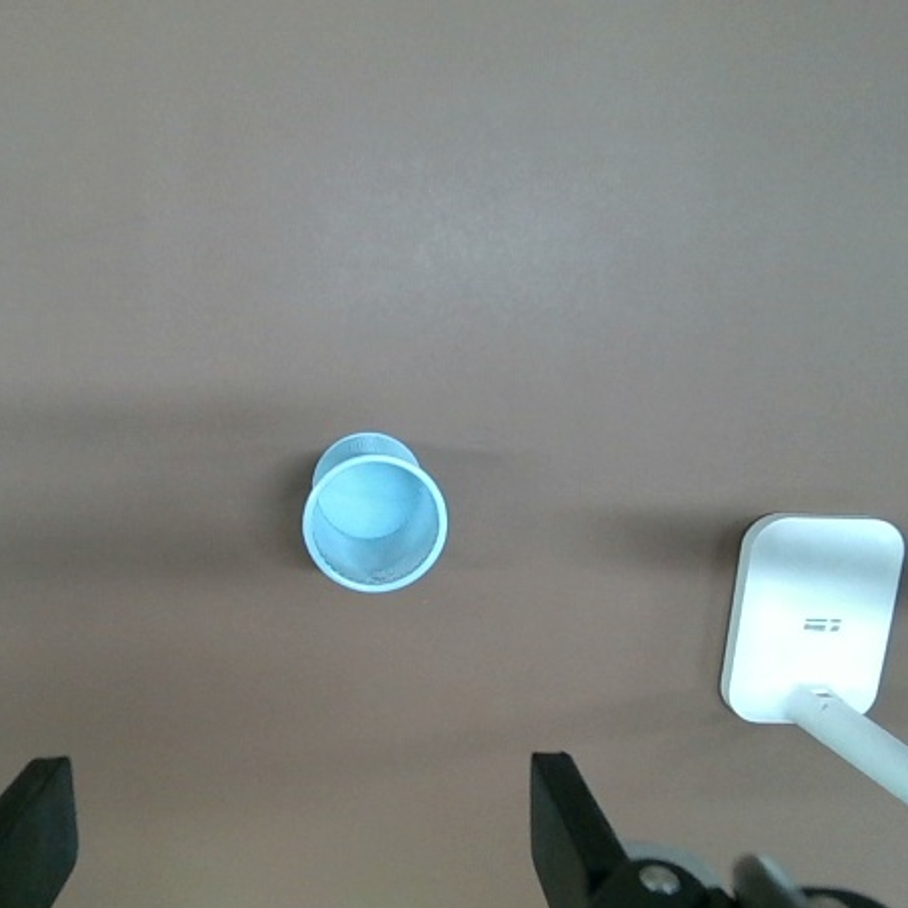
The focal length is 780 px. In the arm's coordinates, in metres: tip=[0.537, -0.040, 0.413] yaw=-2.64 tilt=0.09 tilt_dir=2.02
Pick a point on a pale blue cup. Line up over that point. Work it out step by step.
Pale blue cup: at (373, 510)
Spot straight below the gripper: (332, 475)
Error right in the picture ≈ 0.028 m
Error up in the picture ≈ -0.045 m
Picture right, in the arm's axes = (cos(yaw), sin(yaw)) = (cos(-2.64), sin(-2.64)) = (-0.877, -0.481)
Picture up, in the arm's axes = (-sin(yaw), cos(yaw)) = (0.481, -0.877)
Move = error right × picture right + error up × picture up = 0.028 × (-0.877, -0.481) + (-0.045) × (0.481, -0.877) = (-0.046, 0.026) m
Target = tip + move = (0.537, -0.040) + (-0.046, 0.026) = (0.491, -0.014) m
Distance to move = √((-0.046)² + 0.026²) = 0.053 m
Lined up already (within 0.02 m)? 0.053 ≥ 0.02, so no
